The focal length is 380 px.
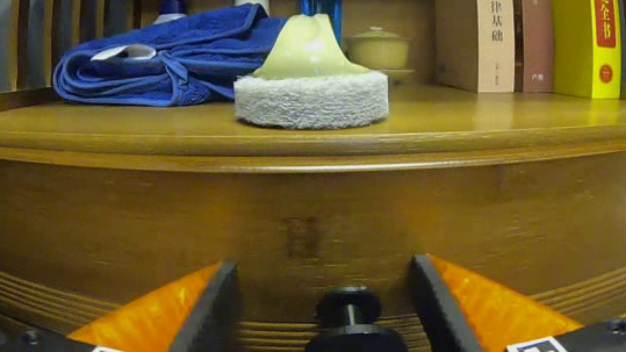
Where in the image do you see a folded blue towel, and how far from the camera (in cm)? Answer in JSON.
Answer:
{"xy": [166, 58], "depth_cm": 24.6}

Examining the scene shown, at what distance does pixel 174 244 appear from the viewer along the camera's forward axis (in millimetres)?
167

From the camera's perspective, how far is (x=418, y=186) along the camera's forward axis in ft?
0.52

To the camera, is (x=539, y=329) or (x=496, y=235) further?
(x=496, y=235)

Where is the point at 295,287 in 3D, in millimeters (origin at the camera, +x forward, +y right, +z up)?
(174, -8, -61)

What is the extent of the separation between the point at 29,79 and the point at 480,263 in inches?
15.70

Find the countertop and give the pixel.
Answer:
(491,123)

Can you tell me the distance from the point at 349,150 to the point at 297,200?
0.107 ft

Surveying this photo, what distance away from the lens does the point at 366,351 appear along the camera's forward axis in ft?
0.42

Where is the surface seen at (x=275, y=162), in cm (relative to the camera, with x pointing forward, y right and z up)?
(15.9, -1.6, 0.6)

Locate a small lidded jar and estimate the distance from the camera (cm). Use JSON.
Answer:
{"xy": [379, 49], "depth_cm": 42.5}

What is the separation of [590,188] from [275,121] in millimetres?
170

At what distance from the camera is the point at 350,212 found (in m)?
0.16

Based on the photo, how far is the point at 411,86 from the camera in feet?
1.47

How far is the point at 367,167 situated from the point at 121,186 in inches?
4.33

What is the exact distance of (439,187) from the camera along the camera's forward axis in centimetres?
15.8

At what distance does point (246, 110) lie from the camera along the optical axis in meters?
0.18

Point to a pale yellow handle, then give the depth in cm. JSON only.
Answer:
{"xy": [309, 50], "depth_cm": 17.9}

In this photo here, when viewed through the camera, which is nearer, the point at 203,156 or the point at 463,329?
the point at 463,329

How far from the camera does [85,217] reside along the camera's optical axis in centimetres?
16.5

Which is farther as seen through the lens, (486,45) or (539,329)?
(486,45)
